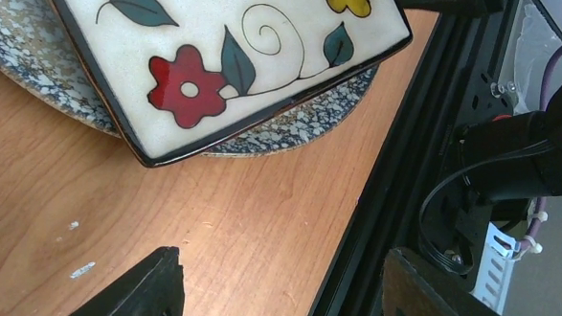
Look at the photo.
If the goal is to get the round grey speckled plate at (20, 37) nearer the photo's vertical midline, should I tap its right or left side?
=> left
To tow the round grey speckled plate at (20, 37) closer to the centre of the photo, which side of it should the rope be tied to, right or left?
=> right
